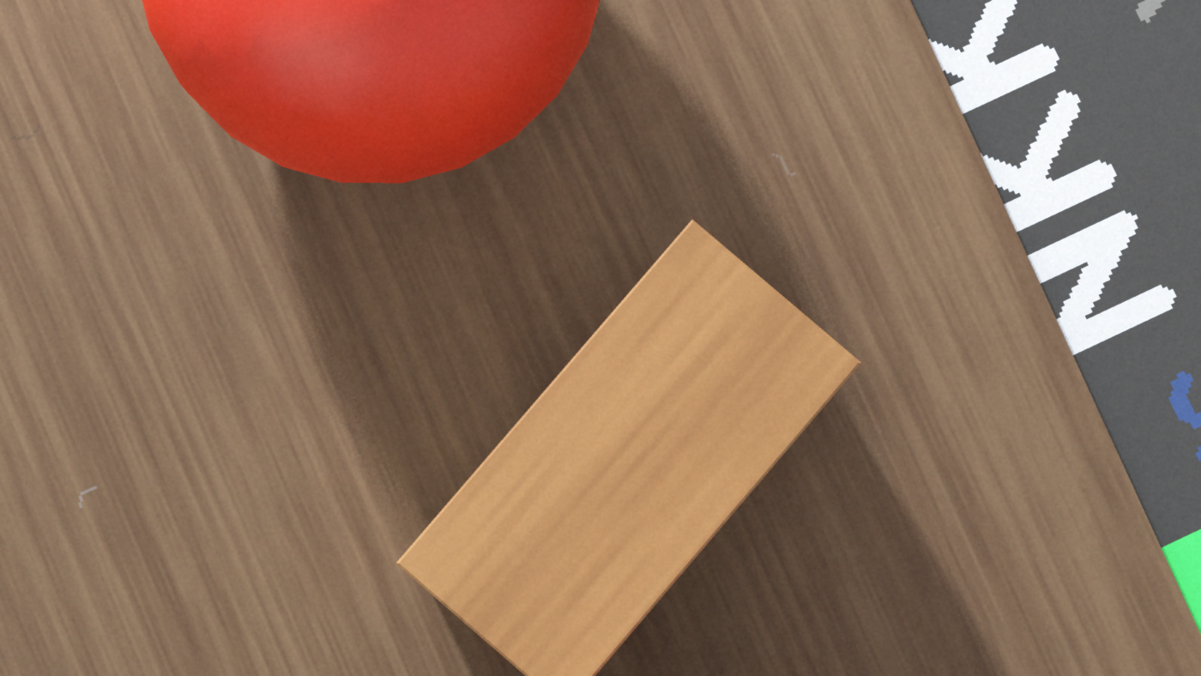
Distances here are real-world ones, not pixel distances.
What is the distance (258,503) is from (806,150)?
99 mm

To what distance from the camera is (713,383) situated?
352 millimetres

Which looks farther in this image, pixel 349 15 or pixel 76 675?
pixel 76 675

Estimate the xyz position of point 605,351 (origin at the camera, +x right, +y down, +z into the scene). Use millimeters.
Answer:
(1, 2, 353)

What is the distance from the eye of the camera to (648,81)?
40.2 cm

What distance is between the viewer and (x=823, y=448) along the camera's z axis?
39.6cm

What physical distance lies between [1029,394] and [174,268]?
13.2 cm

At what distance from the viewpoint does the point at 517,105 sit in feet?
1.186

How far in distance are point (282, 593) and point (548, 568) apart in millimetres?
61

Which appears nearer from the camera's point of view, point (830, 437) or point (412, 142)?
point (412, 142)

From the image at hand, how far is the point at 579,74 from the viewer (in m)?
0.402

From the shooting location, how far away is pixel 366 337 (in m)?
0.398

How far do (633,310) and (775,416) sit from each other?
24mm

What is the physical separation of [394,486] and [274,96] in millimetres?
72

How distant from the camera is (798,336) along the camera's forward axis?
0.353 m

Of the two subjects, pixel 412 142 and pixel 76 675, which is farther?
pixel 76 675

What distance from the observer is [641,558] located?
350mm

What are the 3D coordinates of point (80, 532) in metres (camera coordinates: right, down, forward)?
(-0.079, 0.029, 0.395)

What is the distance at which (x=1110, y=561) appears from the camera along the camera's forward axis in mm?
395

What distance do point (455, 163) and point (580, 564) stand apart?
6.1 centimetres

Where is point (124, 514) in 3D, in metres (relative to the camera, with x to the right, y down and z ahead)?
(-0.072, 0.027, 0.395)
